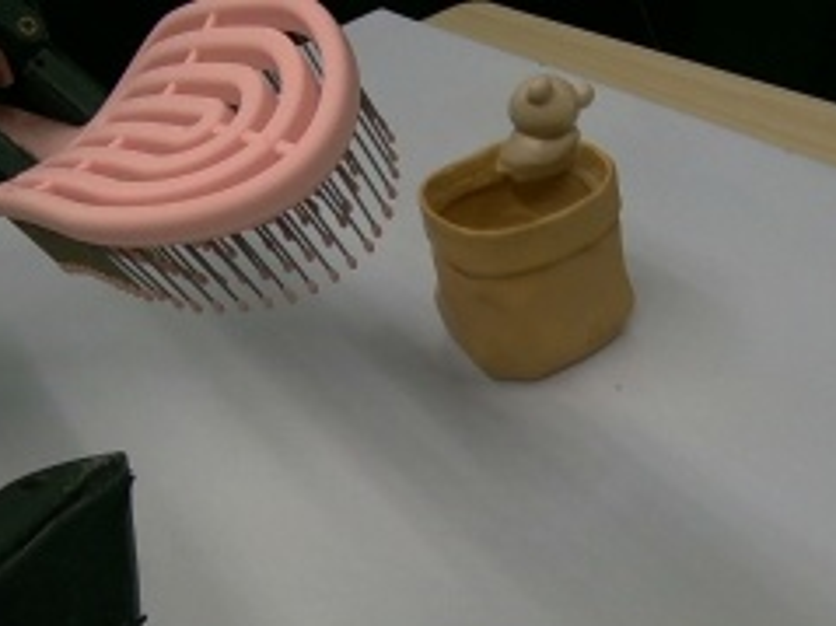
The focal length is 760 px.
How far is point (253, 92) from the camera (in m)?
0.159
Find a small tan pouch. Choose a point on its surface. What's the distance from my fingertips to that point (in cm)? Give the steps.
Where the fingertips would meet: at (489, 463), depth ~ 11.2 cm
Small tan pouch: at (529, 264), depth ~ 28.1 cm
Forward = object depth - fingertip depth = 28.1 - 11.2 = 16.9 cm
Right of the fingertips ~ 2.8 cm
Down from the fingertips ~ -6.4 cm
Total distance = sqrt(forward**2 + right**2 + down**2) = sqrt(16.9**2 + 2.8**2 + (-6.4)**2) = 18.3 cm
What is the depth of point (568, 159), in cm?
30.8
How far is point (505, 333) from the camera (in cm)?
30.6
